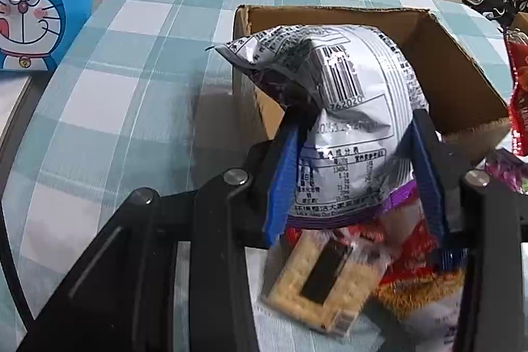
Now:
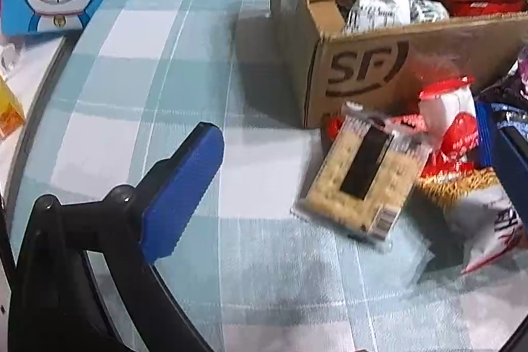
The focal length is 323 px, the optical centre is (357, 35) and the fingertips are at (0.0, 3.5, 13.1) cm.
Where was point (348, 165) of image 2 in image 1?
[307, 273]
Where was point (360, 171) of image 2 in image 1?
[319, 280]
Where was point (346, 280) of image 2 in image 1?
out of view
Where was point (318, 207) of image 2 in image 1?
[279, 305]
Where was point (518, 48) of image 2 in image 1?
[485, 153]
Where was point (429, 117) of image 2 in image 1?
[389, 225]
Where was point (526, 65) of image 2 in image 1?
[494, 167]
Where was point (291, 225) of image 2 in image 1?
[254, 316]
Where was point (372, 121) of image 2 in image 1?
[331, 232]
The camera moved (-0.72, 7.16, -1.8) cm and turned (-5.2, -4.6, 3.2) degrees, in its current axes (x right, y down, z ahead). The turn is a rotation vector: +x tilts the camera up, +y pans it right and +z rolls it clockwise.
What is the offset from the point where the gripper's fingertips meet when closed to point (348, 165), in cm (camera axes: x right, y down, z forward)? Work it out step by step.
Same point in image 1: (307, 273)
Lens distortion: too large to triangulate
Depth by eye ~ 23.8 cm
Right of the camera ~ -0.7 cm
Down from the camera ~ 10.1 cm
Offset = (right, down, depth) - fingertips = (-0.7, 10.1, 23.8) - (0.0, 3.5, 13.1) = (-0.7, 6.6, 10.7) cm
Between the fingers? no
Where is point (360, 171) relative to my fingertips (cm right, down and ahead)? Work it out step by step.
Same point in image 1: (319, 280)
Lens distortion: too large to triangulate
Depth by eye ~ 23.5 cm
Right of the camera ~ 0.2 cm
Down from the camera ~ 10.5 cm
Offset = (right, down, depth) - fingertips = (0.2, 10.5, 23.5) - (0.0, 3.5, 13.1) = (0.2, 7.0, 10.4) cm
Between the fingers? no
